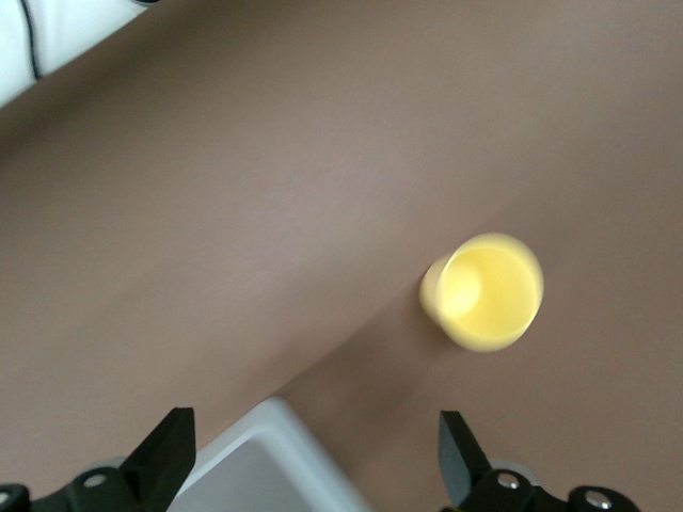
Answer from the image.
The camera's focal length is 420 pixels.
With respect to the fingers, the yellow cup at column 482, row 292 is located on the right.
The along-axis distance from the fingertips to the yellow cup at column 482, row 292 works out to 21.2 cm.
